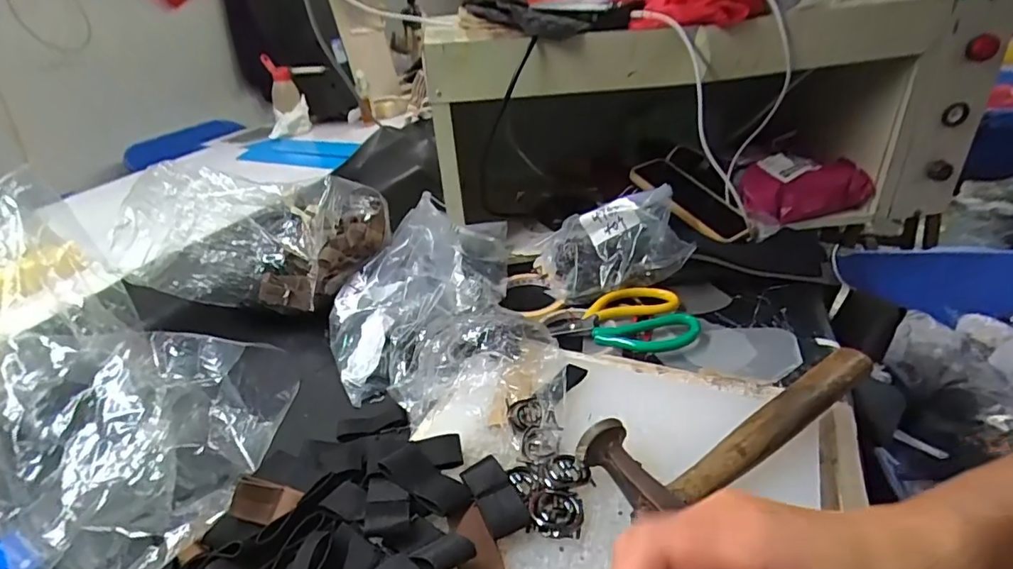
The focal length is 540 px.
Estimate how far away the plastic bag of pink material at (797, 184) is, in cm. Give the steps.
Edges: (742, 200), (868, 174)
True span ≈ 17.2 cm
Span in pixels = √((868 - 742)² + (200 - 174)²) = 129 px
Depth = focal length · true span / span in pixels = 540 · 17.2 / 129 = 72.0 cm
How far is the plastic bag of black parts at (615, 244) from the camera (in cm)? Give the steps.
Edges: (553, 296), (694, 243)
True span ≈ 17.4 cm
Span in pixels = √((694 - 553)² + (296 - 243)²) = 151 px
Depth = focal length · true span / span in pixels = 540 · 17.4 / 151 = 62.2 cm
